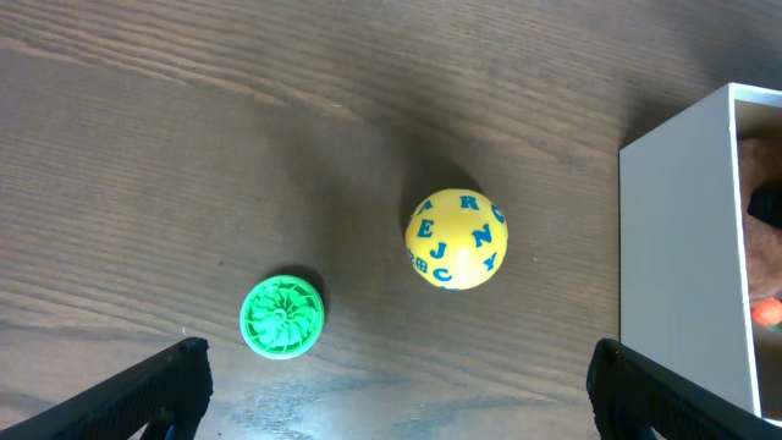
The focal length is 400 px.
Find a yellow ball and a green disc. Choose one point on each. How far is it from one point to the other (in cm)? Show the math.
Yellow ball: pixel (457, 226), depth ≈ 23.2 cm
Green disc: pixel (284, 317), depth ≈ 24.7 cm
Gap across the image ≈ 12.0 cm
Depth gap = 24.7 - 23.2 = 1.5 cm
Straight-line distance = √(gap across the image² + depth gap²) = √(12.0² + 1.5²) = 12.1 cm
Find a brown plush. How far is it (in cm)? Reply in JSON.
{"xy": [759, 152], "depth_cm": 24.8}
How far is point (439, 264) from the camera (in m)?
0.24
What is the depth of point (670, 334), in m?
0.24
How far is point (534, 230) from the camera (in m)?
0.30
